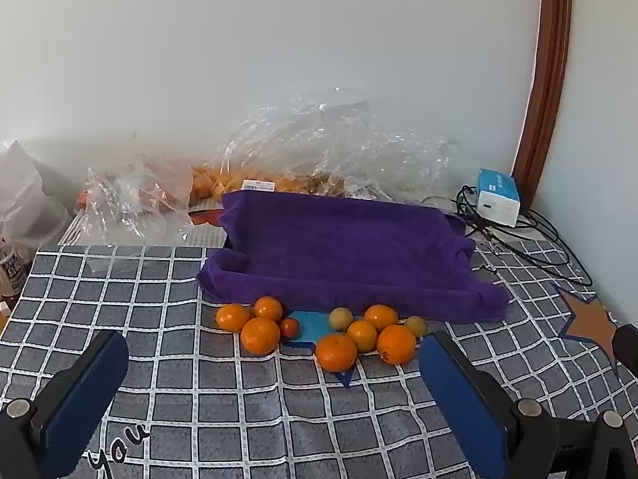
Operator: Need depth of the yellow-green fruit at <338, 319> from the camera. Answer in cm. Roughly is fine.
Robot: 37 cm
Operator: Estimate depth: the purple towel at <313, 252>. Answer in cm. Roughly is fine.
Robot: 49 cm
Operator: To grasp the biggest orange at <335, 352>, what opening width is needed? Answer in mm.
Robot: 41 mm
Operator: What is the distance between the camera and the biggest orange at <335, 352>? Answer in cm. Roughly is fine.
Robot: 32 cm
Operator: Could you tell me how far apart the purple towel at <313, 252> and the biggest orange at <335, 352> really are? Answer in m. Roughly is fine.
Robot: 0.19 m
